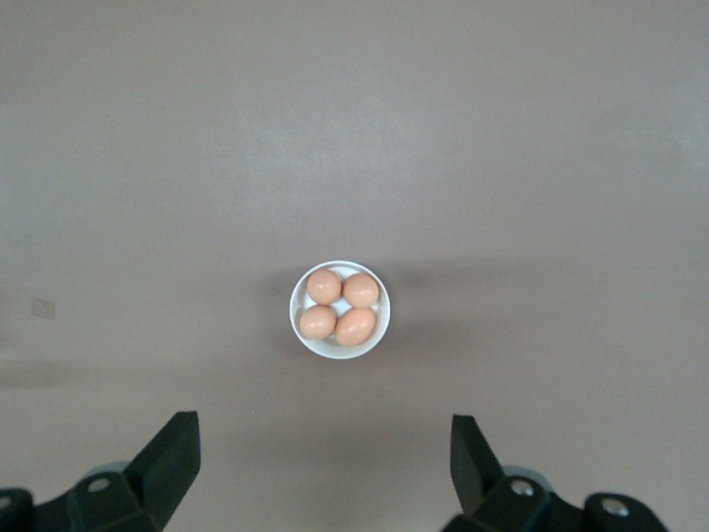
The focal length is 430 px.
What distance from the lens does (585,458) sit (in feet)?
1.91

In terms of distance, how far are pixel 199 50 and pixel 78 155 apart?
0.20 m

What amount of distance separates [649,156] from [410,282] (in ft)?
1.10

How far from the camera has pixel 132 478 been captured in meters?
0.11

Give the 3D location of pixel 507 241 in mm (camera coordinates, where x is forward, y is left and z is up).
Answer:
(543, -191, 34)

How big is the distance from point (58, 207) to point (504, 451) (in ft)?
2.18

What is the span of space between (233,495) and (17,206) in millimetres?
472

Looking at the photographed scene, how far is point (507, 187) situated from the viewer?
53.3 centimetres

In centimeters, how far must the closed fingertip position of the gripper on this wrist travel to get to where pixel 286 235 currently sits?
39.8

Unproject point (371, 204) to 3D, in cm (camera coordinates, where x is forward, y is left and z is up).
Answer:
(53.6, -1.8, 7.9)

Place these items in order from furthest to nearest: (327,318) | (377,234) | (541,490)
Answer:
(377,234)
(327,318)
(541,490)

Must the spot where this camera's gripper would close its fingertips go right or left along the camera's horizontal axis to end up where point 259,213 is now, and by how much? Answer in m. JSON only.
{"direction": "left", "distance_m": 0.111}

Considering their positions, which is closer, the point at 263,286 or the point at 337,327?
the point at 337,327

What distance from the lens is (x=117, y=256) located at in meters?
0.54

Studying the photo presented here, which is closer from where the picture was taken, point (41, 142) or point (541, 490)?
point (541, 490)

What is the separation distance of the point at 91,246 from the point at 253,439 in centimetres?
32.8

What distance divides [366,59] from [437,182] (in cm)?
17.0

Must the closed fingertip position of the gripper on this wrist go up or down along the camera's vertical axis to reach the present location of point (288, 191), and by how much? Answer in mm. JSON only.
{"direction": "up", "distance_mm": 155}

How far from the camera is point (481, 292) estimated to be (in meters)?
0.55

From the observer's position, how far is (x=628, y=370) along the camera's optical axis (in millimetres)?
565

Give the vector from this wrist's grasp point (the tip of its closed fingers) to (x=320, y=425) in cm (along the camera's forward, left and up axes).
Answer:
(41.1, 3.8, -15.2)

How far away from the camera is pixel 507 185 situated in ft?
1.75

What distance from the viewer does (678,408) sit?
571mm

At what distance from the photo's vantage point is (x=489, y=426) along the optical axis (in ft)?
1.89

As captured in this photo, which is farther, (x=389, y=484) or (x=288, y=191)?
(x=389, y=484)

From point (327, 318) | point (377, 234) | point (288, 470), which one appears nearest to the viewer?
point (327, 318)

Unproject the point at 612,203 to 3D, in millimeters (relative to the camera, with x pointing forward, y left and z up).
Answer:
(536, -321, 81)
